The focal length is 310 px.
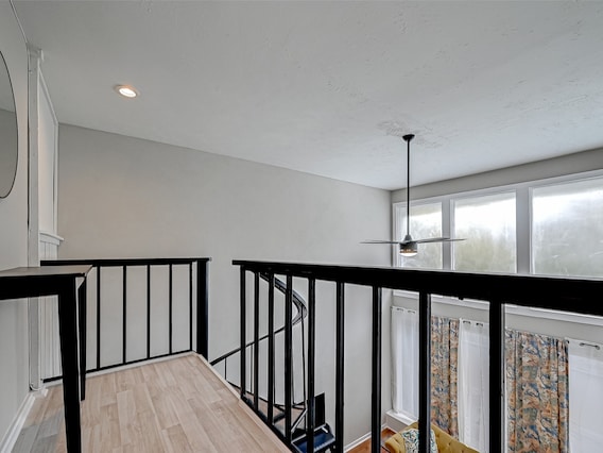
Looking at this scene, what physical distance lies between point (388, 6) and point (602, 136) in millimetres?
3260

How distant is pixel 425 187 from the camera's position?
559 centimetres

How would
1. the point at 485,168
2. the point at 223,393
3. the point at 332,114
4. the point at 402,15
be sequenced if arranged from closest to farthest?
1. the point at 402,15
2. the point at 223,393
3. the point at 332,114
4. the point at 485,168

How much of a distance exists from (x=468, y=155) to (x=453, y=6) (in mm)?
2777

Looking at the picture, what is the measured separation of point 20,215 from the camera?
1.65 meters

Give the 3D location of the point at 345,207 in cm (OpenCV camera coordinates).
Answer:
(76, -32, 537)

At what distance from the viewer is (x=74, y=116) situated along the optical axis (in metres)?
2.69

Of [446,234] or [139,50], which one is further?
[446,234]

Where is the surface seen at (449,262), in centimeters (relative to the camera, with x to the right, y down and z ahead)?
(241, 58, 511)

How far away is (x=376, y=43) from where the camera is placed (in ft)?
6.03

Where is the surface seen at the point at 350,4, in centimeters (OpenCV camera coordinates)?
(25, -111, 155)

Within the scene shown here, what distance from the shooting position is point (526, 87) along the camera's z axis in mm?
2358

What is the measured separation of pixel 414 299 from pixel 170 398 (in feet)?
14.5

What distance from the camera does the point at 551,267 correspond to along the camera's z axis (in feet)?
13.3

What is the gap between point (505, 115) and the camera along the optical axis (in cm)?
282

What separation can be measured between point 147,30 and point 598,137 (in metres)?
4.36

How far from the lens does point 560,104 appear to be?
263cm

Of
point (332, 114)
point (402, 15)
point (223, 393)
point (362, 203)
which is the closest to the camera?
point (402, 15)

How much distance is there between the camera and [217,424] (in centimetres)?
170

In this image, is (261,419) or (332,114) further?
(332,114)

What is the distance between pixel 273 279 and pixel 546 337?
13.2 feet

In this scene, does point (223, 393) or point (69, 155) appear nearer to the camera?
point (223, 393)

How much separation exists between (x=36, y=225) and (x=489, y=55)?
3039 millimetres
